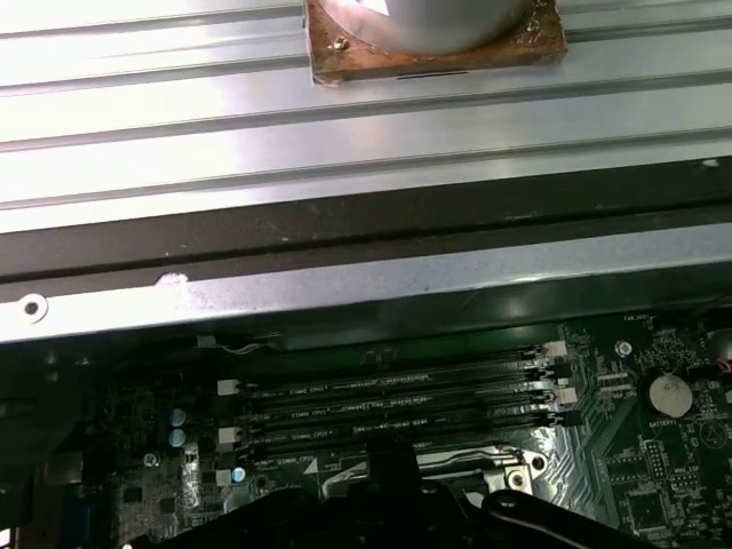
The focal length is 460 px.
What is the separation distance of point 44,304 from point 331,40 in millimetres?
256

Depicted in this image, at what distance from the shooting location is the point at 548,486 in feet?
0.670

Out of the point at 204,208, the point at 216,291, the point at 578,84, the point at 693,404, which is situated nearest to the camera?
the point at 216,291

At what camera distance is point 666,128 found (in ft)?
0.891

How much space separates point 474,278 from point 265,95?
9.60 inches

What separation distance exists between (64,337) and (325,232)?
0.154 ft

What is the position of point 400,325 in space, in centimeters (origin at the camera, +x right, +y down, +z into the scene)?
(1.6, 1.9, 19.2)

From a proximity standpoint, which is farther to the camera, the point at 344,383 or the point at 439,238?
the point at 344,383

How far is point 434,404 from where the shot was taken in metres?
0.211

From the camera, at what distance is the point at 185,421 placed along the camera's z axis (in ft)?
0.676

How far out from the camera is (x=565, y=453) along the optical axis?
208 mm

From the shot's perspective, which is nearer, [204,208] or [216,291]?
[216,291]

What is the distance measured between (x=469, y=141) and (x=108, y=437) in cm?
24.7

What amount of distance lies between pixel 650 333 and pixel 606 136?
0.123m

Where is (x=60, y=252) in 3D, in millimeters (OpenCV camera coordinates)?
(-50, -4, 74)

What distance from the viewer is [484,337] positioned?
0.717 feet

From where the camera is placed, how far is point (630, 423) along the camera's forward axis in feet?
0.692

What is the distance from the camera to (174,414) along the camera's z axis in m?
0.205

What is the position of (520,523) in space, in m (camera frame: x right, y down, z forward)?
(0.035, 0.055, 0.101)

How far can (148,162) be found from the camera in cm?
26.6

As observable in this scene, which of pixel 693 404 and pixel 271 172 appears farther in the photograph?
pixel 271 172

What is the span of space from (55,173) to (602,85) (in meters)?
0.335

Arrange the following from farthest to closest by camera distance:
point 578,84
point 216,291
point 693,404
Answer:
point 578,84
point 693,404
point 216,291
